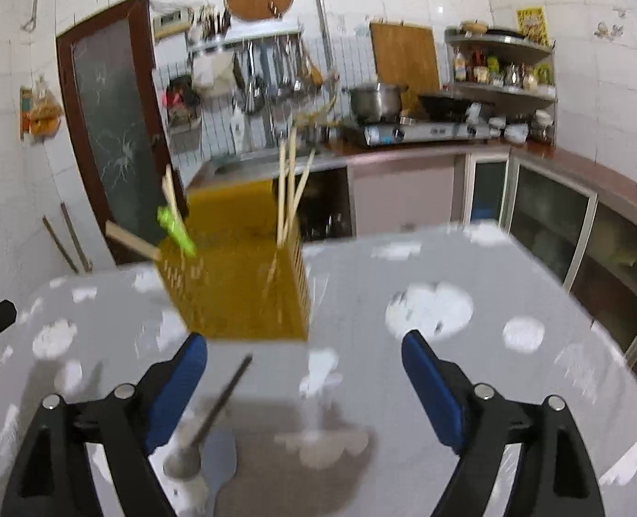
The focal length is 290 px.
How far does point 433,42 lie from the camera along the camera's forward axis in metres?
1.276

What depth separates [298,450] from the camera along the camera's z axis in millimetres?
206

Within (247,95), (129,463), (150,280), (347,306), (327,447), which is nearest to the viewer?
(129,463)

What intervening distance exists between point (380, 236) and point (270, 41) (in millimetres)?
1278

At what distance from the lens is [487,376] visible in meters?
0.238

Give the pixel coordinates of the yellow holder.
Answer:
[239, 293]

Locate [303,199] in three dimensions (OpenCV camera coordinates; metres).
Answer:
(-0.058, -0.238, 1.144)

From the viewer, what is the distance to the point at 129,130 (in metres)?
1.219

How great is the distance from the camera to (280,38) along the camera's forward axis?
3.678 feet

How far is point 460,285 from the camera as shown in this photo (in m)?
0.358

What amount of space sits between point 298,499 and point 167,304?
1.085ft

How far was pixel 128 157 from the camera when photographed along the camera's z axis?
4.252 feet

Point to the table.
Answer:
(511, 395)

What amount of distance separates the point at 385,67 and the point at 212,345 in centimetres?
164.0

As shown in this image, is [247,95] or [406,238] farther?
[247,95]

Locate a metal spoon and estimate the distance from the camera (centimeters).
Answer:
(205, 428), 22.4 centimeters

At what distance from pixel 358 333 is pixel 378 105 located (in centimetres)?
110.6

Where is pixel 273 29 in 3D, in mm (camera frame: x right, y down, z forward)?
(-208, -1145, 1075)

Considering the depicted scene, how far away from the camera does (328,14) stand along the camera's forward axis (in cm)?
112.4

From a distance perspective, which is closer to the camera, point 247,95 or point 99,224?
point 247,95
